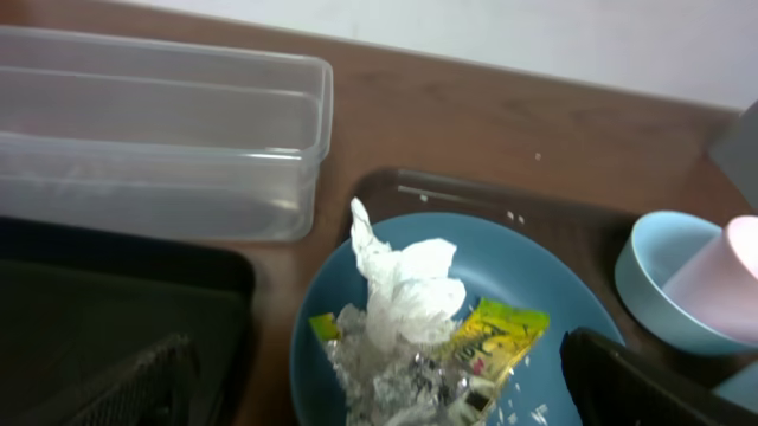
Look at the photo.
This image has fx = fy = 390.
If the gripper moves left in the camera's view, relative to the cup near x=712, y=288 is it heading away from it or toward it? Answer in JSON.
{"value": "away from it"}
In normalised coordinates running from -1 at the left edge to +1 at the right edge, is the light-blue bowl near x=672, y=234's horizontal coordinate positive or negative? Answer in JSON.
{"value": "positive"}
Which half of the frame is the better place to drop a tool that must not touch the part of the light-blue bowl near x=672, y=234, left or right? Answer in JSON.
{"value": "left"}
